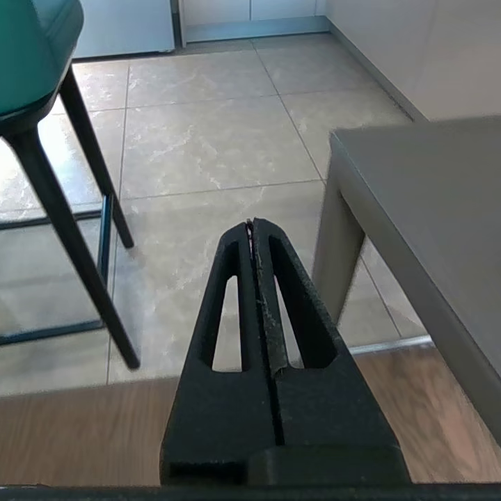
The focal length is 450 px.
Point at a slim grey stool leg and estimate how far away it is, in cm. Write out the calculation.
Pixel: (340, 234)
Edges: (317, 241), (361, 248)
Span in pixels = √((361 - 317)² + (248 - 241)²) = 45 px
Physical span ≈ 5.0 cm
Distance from the camera = focal length · physical span / span in pixels = 450 · 5.0 / 45 = 50.0 cm
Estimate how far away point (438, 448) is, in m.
0.755
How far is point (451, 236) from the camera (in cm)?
31.1
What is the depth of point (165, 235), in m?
1.186
